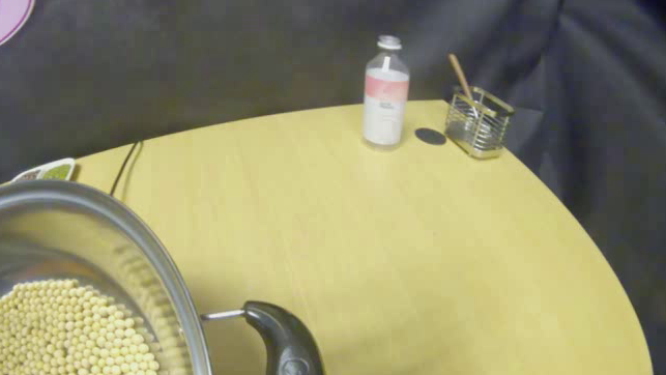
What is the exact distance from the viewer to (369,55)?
0.50 meters

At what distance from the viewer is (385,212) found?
0.31 meters

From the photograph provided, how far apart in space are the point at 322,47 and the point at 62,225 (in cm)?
44.4

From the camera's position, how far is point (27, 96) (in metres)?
0.31

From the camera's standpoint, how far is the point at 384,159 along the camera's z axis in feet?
1.26

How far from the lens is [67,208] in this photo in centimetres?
13.1

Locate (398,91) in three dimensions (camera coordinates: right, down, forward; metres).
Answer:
(0.081, -0.128, 0.374)

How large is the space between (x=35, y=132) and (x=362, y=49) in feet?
1.74

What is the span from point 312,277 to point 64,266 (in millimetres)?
180

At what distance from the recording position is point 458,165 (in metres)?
0.39

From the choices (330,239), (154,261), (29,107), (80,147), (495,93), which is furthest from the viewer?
(495,93)

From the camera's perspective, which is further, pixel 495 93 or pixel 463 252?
pixel 495 93

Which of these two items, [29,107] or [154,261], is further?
[29,107]

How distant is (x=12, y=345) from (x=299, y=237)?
246 millimetres

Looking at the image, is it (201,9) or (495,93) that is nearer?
(201,9)

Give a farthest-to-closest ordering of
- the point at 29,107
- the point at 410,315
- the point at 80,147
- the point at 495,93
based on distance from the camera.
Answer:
the point at 495,93 → the point at 80,147 → the point at 29,107 → the point at 410,315

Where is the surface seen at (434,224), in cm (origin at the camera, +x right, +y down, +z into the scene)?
(9.7, 3.5, 30.3)

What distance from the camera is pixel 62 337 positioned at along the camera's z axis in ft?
0.43

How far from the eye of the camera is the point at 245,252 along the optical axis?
0.835 feet

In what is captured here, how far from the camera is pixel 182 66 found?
40.7 centimetres

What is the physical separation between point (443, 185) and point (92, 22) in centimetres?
48.7

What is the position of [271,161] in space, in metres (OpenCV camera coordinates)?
(-0.067, -0.034, 0.366)

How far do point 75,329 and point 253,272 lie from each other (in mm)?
140
